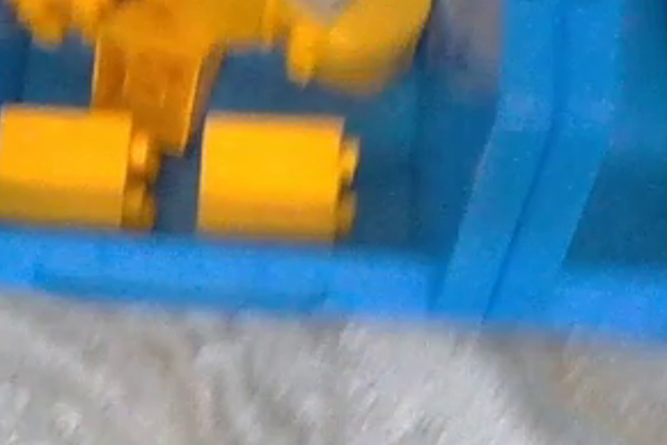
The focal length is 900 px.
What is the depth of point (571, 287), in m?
0.215
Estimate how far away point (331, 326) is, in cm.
27.7
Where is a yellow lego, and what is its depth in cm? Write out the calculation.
Location: (278, 175)
Endpoints: (201, 174), (350, 181)
Size in pixels = sqrt((350 - 201)**2 + (181 - 174)**2) = 149 px
Actual size ~ 4.1 cm
Distance from the camera = focal length * actual size / size in pixels = 900 * 4.1 / 149 = 24.8 cm
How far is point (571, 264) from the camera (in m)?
0.269
